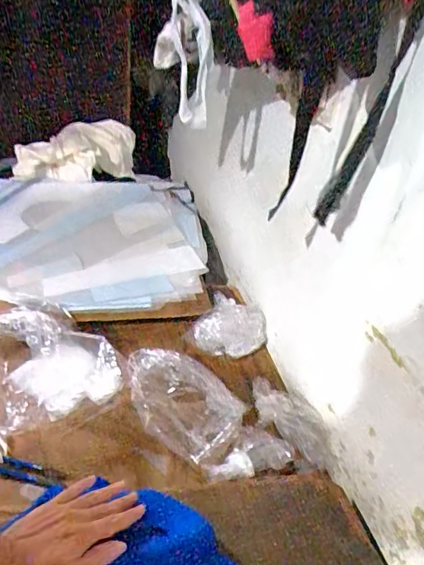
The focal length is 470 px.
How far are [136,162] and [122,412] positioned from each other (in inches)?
42.40

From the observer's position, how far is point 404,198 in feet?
1.758

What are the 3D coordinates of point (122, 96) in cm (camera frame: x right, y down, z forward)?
(-23.6, -48.6, 123.9)

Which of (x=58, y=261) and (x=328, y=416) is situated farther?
(x=58, y=261)

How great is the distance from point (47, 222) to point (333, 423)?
31.82 inches

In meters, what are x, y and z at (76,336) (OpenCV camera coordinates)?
(-0.227, 0.091, 0.785)

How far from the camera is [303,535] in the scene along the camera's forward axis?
23.25 inches

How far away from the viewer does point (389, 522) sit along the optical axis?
1.902 feet

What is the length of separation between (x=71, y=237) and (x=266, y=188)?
448mm

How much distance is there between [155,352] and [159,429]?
11.6 centimetres

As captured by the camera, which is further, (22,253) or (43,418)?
(22,253)

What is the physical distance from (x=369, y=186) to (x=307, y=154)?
15.6 cm

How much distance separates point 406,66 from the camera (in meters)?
0.502

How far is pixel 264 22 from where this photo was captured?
55.9 centimetres

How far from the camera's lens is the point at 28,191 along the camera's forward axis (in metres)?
1.201

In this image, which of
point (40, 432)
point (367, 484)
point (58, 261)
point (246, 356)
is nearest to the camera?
point (367, 484)

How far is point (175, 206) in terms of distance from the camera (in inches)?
51.89

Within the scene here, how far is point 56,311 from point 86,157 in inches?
21.55

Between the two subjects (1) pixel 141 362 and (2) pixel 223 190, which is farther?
(2) pixel 223 190

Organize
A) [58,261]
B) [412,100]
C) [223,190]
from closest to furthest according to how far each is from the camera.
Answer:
[412,100]
[58,261]
[223,190]

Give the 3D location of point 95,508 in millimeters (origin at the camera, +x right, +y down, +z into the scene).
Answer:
(-135, 261, 537)

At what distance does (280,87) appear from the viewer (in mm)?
687

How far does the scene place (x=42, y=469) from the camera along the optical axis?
2.133ft
